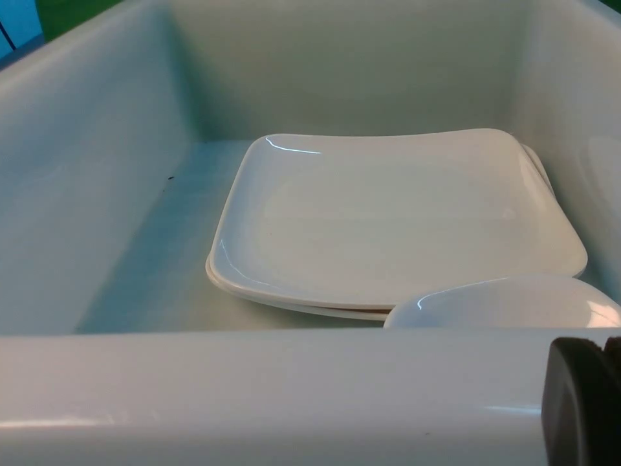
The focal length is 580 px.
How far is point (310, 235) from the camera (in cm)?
42.7
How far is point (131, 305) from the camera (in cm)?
39.4
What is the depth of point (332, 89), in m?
0.561
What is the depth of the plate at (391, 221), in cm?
41.4
